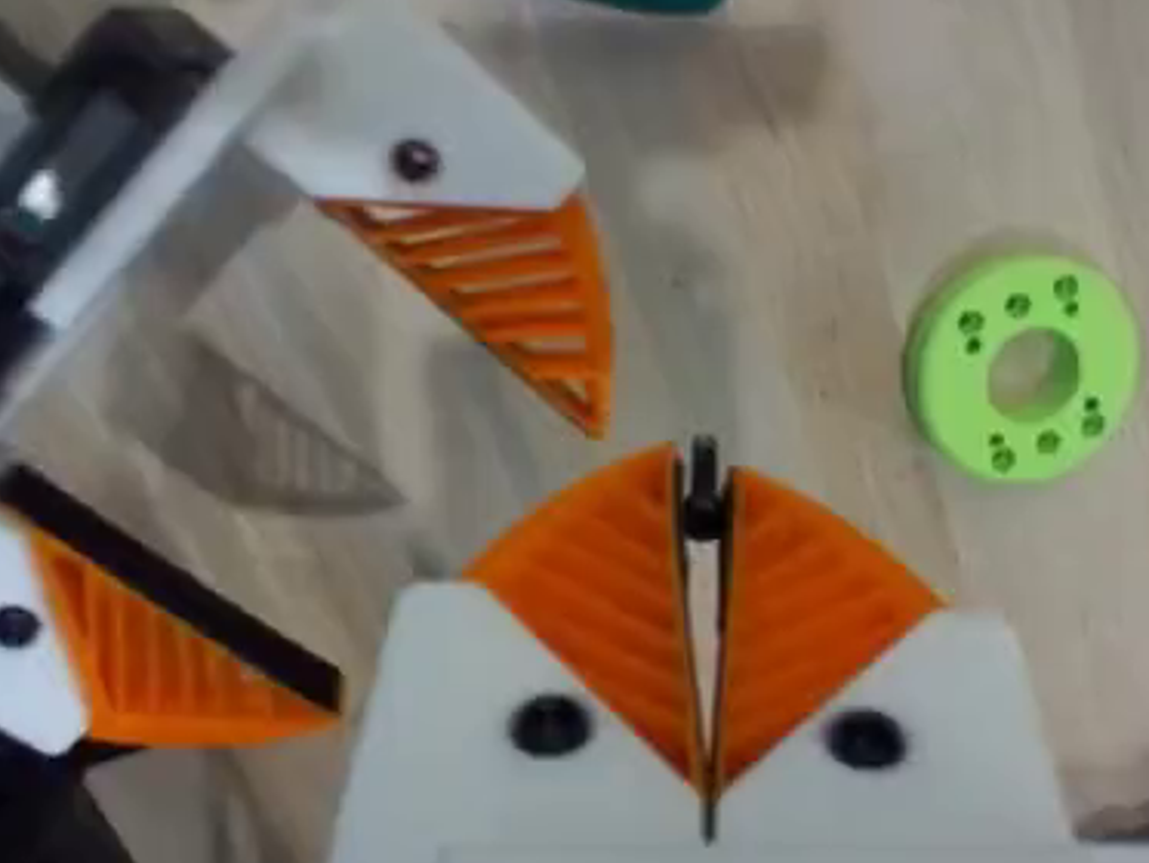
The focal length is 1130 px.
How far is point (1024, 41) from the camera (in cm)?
40.7
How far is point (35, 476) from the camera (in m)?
0.24
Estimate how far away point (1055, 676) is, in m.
0.50
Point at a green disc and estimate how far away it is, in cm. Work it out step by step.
Location: (1024, 309)
Edges: (907, 368), (1135, 368)
Apparent span = 1135 - 907 = 228 px
True span ≈ 8.9 cm
Distance = focal length × true span / apparent span = 1130 × 8.9 / 228 = 44.1 cm
